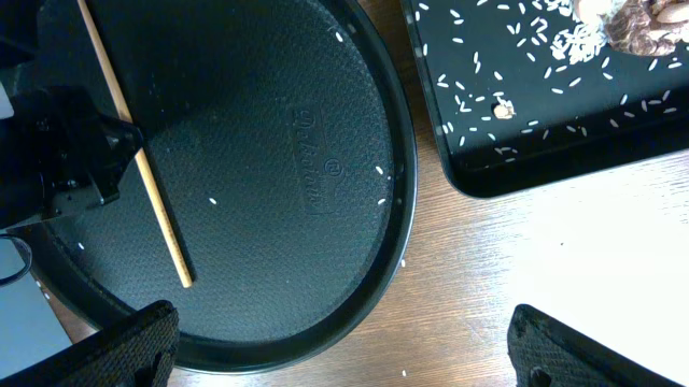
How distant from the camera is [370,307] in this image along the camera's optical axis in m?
0.28

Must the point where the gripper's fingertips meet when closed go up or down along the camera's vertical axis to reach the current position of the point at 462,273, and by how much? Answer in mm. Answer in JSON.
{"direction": "down", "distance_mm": 29}

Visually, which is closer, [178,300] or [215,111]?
[215,111]

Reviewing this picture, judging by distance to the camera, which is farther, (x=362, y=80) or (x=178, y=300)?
(x=178, y=300)

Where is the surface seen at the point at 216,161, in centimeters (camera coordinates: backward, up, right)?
(-27.9, 2.5, -9.9)

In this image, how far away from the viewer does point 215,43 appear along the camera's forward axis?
0.833 ft

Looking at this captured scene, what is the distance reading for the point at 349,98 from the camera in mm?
249

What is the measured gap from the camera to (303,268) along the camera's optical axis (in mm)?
292

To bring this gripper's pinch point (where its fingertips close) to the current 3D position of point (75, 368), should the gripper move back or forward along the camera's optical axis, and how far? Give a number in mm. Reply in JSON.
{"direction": "back", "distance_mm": 34}

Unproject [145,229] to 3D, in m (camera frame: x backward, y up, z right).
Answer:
(-0.308, -0.033, -0.173)

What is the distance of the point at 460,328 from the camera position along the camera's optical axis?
0.29 meters

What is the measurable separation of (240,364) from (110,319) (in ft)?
0.44

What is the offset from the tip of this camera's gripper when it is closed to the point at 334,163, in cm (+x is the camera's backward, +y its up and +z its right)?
(-16.9, 5.6, -0.5)

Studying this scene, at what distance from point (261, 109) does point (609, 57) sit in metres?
0.23

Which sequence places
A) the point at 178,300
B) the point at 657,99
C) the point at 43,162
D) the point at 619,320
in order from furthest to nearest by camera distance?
the point at 178,300 → the point at 619,320 → the point at 657,99 → the point at 43,162

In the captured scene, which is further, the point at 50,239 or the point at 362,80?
the point at 50,239

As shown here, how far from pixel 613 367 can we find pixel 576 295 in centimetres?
24.8

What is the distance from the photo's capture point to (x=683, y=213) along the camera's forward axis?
23.9 centimetres

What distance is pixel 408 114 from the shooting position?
23.0cm

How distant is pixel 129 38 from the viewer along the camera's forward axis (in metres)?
0.26

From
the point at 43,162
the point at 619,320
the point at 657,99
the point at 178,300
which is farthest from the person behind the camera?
the point at 178,300

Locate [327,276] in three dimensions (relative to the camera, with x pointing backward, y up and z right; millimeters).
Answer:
(-290, -70, -11)

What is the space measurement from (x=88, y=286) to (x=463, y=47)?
0.39 m

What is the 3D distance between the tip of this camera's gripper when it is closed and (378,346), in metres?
0.24

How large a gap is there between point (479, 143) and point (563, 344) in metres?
0.19

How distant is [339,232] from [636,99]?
21.8 cm

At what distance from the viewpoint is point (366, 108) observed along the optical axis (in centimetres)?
24.8
